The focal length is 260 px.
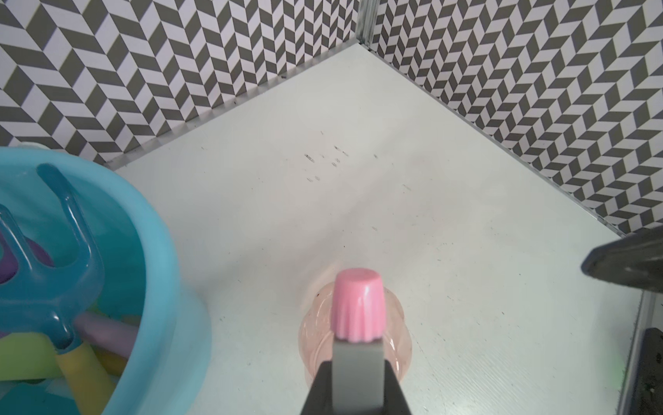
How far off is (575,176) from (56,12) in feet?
2.638

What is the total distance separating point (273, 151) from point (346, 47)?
346 mm

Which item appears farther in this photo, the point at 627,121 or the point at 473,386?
the point at 627,121

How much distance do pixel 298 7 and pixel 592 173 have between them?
0.618 metres

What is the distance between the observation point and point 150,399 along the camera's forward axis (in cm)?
12.7

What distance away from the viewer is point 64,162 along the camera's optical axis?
16.8 centimetres

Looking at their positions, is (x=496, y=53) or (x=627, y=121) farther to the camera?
(x=496, y=53)

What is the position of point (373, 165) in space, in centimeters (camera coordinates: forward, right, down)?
(44.8, 7.3, -6.7)

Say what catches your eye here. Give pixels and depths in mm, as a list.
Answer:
- blue three-pronged fork [27,260]: 172 mm

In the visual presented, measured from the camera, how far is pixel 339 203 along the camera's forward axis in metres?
0.409

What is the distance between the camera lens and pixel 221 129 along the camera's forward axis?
0.450 metres

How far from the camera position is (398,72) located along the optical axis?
2.022 ft

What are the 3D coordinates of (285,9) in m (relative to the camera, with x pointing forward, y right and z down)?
(0.477, -0.082, -0.334)

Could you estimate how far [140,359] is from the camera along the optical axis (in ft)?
0.412

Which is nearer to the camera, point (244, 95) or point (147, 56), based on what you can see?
point (147, 56)

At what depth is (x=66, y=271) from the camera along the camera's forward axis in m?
0.176

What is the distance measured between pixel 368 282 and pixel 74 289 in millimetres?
211

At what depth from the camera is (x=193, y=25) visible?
38.2cm
